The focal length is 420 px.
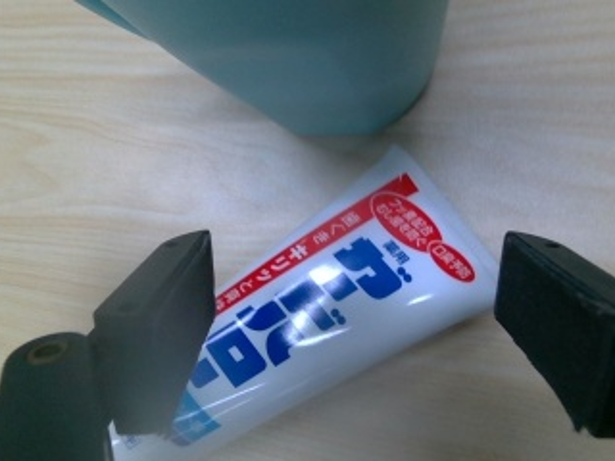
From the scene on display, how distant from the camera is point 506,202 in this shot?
0.14 metres

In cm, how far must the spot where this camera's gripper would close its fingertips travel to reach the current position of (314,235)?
2.4

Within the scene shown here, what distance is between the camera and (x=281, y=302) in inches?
5.03

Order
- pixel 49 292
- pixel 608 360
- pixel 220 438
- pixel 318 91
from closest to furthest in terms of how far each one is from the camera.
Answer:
1. pixel 608 360
2. pixel 318 91
3. pixel 220 438
4. pixel 49 292

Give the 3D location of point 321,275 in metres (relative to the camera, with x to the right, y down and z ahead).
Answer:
(0.005, 0.014, 0.128)

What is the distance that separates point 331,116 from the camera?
0.13 m

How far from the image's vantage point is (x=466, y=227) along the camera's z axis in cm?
13.6

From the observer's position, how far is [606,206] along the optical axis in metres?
0.13

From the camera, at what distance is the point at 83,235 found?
0.617 feet

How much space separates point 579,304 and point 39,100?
23.6 centimetres

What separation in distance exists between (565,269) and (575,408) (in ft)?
0.08

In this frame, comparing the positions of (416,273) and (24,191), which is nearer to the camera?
(416,273)

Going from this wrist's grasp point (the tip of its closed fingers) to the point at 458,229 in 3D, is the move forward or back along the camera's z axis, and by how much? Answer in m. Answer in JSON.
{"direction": "forward", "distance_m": 0.019}

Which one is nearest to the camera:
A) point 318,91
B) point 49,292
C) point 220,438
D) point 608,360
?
point 608,360

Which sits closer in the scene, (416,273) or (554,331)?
(554,331)

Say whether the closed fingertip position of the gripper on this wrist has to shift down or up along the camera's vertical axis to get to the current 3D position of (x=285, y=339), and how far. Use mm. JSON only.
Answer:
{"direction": "down", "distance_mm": 26}

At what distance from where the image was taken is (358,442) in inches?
5.61

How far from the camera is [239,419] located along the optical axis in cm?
12.6

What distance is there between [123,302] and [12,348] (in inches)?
6.54

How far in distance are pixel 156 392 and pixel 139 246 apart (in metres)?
0.12

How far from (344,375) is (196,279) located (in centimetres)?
6.3

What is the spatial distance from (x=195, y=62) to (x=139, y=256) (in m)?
0.11

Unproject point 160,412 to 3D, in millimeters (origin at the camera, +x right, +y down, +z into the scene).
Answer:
(-25, 31, 73)

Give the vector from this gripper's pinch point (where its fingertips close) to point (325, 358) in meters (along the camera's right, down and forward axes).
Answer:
(-0.006, 0.032, 0.013)

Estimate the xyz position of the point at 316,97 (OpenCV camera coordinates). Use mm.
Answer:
(2, -36, 111)

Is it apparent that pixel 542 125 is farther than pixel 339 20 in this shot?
Yes

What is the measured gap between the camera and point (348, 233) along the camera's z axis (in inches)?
5.16
